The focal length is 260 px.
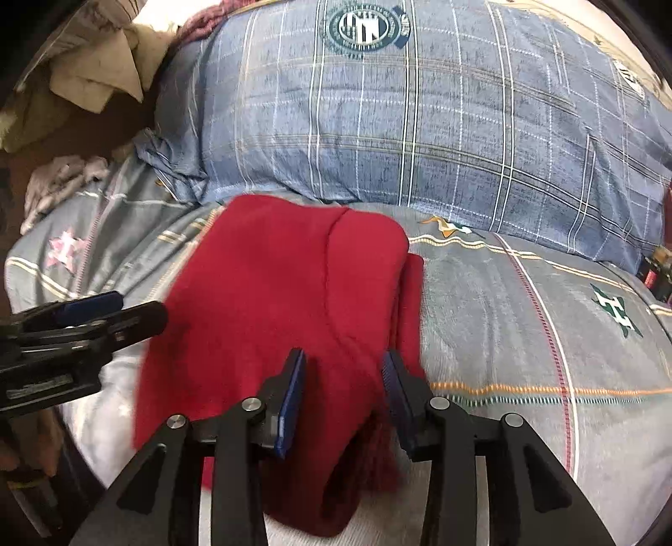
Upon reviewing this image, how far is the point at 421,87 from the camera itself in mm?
294

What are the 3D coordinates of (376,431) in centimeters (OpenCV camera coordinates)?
(1.9, 7.3, 11.1)

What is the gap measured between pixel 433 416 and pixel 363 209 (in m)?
0.353

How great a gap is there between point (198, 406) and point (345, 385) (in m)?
0.088

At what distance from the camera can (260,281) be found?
17.4 centimetres

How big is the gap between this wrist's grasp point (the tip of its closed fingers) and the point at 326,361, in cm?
0.9

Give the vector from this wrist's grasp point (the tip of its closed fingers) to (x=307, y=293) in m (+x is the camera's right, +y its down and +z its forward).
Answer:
(-0.021, -0.030, 0.036)

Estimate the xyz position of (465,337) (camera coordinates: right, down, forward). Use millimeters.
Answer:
(104, 44, 188)

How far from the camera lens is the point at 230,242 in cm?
20.9

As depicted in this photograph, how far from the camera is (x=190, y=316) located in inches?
6.30

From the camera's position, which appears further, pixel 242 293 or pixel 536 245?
pixel 536 245

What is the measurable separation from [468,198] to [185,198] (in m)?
0.526

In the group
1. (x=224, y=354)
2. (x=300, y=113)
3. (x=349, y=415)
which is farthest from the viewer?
(x=300, y=113)

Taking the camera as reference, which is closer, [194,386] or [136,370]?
[194,386]

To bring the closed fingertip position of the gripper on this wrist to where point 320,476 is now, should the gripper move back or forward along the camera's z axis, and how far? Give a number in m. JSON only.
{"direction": "back", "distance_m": 0.042}

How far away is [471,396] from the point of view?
0.484 feet

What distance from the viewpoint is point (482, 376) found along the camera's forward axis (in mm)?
159

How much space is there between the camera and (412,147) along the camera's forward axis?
334 millimetres

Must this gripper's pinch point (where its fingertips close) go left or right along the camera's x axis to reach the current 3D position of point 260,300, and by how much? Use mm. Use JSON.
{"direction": "left", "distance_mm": 52}

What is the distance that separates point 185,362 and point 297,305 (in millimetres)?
86

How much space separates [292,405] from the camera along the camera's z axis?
0.276 ft

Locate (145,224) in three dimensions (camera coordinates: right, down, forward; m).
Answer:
(-0.352, -0.106, 0.361)

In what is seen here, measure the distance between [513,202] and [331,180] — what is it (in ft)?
0.983

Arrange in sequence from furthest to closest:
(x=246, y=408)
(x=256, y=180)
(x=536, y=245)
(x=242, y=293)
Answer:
(x=256, y=180) > (x=536, y=245) > (x=242, y=293) > (x=246, y=408)

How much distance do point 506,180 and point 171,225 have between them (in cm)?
57.3

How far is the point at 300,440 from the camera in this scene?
100 millimetres

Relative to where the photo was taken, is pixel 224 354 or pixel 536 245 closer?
pixel 224 354
